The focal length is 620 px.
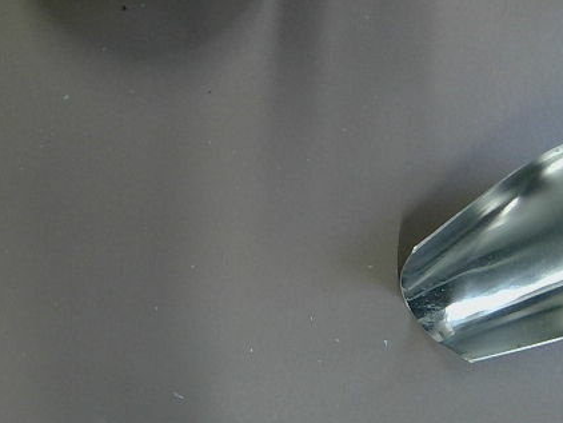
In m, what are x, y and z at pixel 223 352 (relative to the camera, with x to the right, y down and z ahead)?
(-0.032, 0.078, 0.345)

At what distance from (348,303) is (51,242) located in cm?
16.8

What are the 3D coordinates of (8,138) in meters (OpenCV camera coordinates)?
(-0.149, -0.040, 0.334)

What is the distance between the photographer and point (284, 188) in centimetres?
34.4

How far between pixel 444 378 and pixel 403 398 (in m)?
0.026

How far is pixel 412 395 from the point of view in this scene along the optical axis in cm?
35.2

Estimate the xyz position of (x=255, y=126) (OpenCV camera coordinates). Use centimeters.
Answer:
(-1.4, -4.8, 34.2)

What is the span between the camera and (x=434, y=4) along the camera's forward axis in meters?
0.345

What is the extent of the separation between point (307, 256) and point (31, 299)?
0.502 ft

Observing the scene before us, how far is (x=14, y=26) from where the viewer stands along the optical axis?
1.089 ft

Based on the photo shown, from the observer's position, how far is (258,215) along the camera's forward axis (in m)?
0.344

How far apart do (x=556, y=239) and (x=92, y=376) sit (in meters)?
0.264

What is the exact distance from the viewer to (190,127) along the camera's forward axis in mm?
340

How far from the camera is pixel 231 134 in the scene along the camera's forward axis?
0.341 metres

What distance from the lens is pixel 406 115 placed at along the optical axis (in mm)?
346

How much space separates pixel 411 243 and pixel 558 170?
3.40 inches

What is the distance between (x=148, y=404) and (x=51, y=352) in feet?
0.198

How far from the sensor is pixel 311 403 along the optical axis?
349mm
